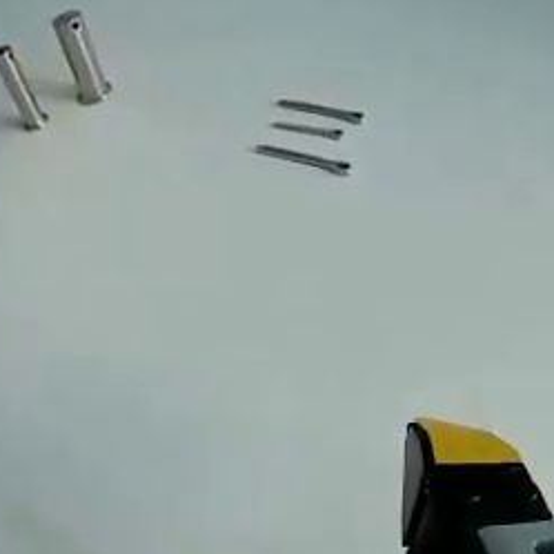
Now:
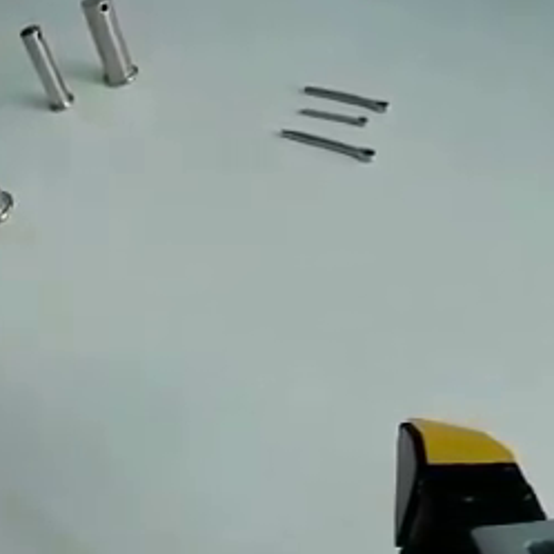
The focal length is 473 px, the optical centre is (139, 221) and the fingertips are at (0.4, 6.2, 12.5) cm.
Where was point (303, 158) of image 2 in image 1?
[280, 173]
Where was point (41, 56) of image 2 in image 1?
[13, 77]
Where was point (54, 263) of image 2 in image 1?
[33, 281]
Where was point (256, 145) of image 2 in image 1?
[233, 161]
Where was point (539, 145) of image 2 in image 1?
[521, 148]
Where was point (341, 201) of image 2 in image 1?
[321, 213]
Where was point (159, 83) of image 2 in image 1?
[134, 98]
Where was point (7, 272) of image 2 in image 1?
out of view
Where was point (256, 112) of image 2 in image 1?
[233, 126]
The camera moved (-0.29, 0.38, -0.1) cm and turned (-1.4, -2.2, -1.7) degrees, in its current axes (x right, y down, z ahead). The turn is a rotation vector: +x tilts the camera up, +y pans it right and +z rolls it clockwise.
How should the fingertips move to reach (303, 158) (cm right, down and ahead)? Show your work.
Same point in image 1: (280, 173)
Lens distortion: small
Corrected for the turn = (280, 173) rotated by (1.4, 2.2, 1.7) degrees = (302, 165)
Shift in y = 165 - 158 = 7 px, too small to triangulate
Estimated depth ≈ 23.5 cm
Right of the camera ≈ 8.6 cm
Down from the camera ≈ -3.3 cm
From the fingertips = (right, down, depth) - fingertips = (8.6, -3.3, 23.5) - (0.4, 6.2, 12.5) = (8.2, -9.5, 11.0) cm
Would closing now pinch that exact spot? no
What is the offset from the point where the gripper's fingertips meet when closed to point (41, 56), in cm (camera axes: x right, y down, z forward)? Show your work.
Same point in image 1: (13, 77)
Lens distortion: too large to triangulate
Estimated depth ≈ 29.2 cm
Right of the camera ≈ -6.4 cm
Down from the camera ≈ -10.8 cm
From the fingertips = (right, down, depth) - fingertips = (-6.4, -10.8, 29.2) - (0.4, 6.2, 12.5) = (-6.8, -17.0, 16.7) cm
Would closing now pinch that exact spot? no
